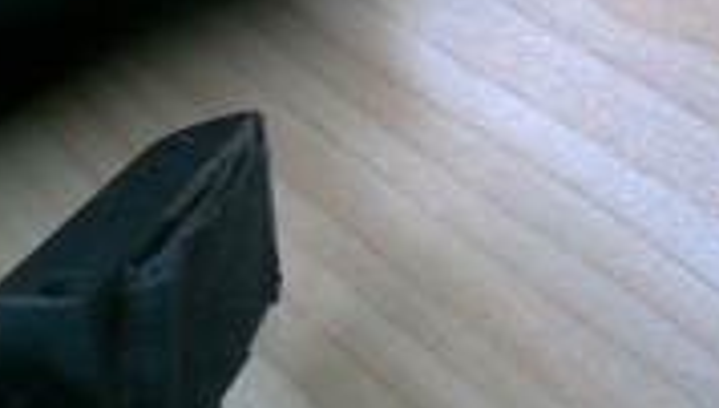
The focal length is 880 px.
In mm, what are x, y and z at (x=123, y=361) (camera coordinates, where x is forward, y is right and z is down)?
(70, -17, 11)

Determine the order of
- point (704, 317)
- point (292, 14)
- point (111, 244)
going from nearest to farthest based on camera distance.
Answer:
point (111, 244) → point (704, 317) → point (292, 14)

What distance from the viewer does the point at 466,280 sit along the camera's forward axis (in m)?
0.112

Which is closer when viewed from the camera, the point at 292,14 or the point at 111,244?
the point at 111,244

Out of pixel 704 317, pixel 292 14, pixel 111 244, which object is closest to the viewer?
pixel 111 244

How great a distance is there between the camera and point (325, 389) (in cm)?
11.1

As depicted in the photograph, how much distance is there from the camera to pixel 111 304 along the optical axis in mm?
68

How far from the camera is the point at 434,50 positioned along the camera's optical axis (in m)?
0.126

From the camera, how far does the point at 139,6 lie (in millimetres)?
139

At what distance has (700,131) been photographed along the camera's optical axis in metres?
0.113

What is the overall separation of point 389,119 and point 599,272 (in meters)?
0.036

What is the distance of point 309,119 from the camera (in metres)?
0.126

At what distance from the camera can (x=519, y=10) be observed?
0.126 meters

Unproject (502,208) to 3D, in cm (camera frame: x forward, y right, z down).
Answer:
(11.5, 1.9, 0.1)

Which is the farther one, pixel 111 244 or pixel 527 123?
pixel 527 123

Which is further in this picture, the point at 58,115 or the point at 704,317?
the point at 58,115

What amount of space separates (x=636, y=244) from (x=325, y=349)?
0.041 metres

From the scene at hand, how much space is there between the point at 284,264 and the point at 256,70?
30 millimetres

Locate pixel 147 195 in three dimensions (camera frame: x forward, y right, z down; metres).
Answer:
(0.080, -0.017, -0.001)

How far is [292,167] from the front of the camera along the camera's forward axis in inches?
4.86

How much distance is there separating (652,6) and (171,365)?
8.5 centimetres

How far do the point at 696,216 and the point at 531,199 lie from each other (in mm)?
22
